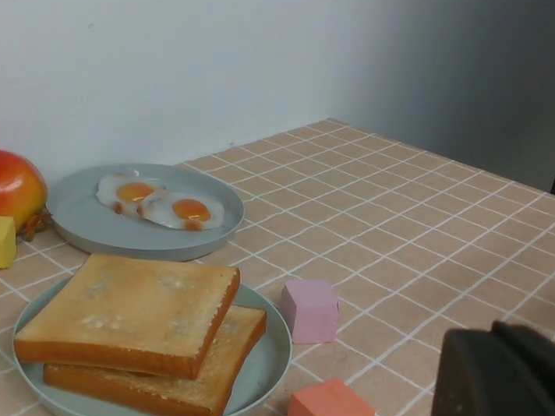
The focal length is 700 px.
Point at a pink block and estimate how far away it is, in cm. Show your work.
Location: (308, 303)
Endpoints: (309, 280), (309, 343)
Size in pixels = 343 - 280 = 63 px
True size ≈ 4.7 cm
Depth = focal length × true size / size in pixels = 700 × 4.7 / 63 = 52.2 cm
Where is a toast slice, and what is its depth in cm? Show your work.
Location: (131, 319)
Endpoints: (46, 306), (220, 323)
Size in pixels = √((220 - 46)² + (323 - 306)²) = 175 px
True size ≈ 11.7 cm
Depth = focal length × true size / size in pixels = 700 × 11.7 / 175 = 46.8 cm
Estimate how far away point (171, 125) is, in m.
0.769
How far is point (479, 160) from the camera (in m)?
1.374
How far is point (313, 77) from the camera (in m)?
0.913
